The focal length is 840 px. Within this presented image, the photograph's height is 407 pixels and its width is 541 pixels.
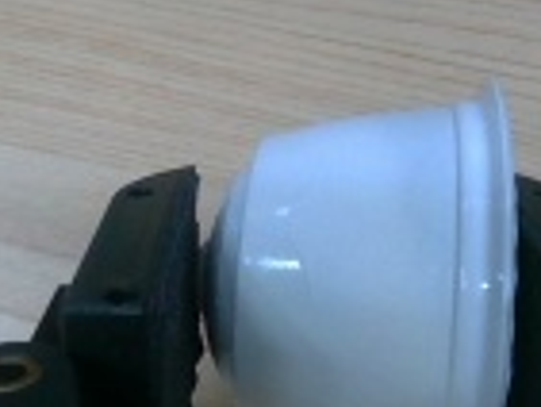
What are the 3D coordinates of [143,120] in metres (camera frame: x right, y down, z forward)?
(-0.023, -0.015, 0.150)

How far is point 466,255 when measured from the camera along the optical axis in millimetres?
81

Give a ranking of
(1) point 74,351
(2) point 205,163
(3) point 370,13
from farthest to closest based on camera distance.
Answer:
(3) point 370,13, (2) point 205,163, (1) point 74,351

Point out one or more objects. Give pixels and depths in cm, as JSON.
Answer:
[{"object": "white capsule", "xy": [370, 301], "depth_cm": 8.3}]

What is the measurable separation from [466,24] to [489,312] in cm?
10.3

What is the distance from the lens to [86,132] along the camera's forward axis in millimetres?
147

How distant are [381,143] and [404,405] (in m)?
0.028

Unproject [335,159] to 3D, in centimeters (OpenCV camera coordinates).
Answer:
(0.7, -0.5, 9.1)

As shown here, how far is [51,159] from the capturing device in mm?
143

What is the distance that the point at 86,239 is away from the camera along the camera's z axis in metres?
0.135

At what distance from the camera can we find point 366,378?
83 mm

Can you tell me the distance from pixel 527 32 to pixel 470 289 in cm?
10.5

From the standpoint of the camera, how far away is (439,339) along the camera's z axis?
8.0 cm

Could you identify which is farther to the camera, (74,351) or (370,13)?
(370,13)

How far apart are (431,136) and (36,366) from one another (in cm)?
4.7

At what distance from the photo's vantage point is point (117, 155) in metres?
0.145

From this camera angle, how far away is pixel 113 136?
0.147 meters
